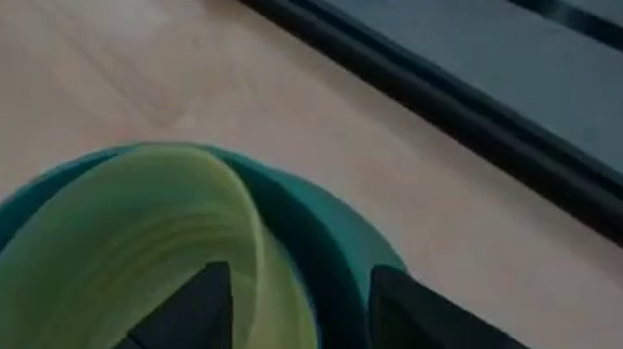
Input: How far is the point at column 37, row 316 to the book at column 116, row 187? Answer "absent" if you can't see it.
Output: absent
